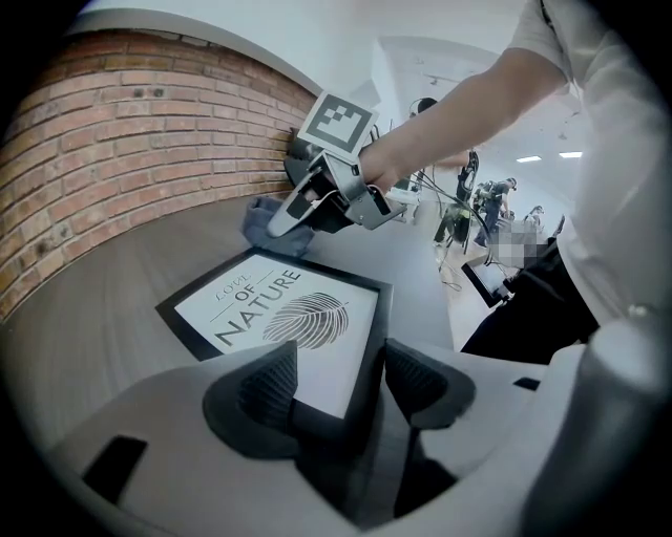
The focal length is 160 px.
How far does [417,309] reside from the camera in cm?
16.2

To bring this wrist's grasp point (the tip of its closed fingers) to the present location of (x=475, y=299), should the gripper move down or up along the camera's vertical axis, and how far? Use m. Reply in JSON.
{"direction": "down", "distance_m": 0.345}

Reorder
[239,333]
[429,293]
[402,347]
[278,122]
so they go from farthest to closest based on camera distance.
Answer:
1. [278,122]
2. [429,293]
3. [239,333]
4. [402,347]

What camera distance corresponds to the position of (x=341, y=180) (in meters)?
0.152

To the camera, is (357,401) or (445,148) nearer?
(357,401)

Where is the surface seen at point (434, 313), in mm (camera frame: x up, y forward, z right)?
(-54, 160, 107)

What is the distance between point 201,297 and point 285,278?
0.092 meters

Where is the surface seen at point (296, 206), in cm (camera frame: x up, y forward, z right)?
(6.9, 17.5, -5.0)

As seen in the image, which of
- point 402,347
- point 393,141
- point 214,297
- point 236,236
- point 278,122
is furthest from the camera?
point 278,122

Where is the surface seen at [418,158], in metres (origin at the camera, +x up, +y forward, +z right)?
(0.130, 0.161, 0.096)

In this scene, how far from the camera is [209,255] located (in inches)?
8.24

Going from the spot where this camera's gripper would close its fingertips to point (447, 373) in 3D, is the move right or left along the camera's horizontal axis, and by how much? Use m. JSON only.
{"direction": "right", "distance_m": 0.033}

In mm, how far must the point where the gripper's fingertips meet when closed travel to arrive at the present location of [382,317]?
50

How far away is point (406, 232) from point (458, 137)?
0.934ft

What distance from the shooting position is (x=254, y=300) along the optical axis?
0.141 m

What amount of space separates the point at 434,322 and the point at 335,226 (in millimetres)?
180

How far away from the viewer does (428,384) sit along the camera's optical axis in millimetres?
52

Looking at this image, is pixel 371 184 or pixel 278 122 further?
pixel 278 122

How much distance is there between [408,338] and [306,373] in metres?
0.098

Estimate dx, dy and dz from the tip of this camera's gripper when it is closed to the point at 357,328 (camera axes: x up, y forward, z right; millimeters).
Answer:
(-2, 22, 8)

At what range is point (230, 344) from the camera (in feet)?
0.322

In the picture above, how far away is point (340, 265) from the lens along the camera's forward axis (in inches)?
8.74

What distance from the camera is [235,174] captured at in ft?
1.944

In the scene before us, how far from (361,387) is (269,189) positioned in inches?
38.21

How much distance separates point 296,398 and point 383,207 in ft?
0.687

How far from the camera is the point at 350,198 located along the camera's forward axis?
0.548 ft

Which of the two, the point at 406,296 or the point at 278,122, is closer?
the point at 406,296
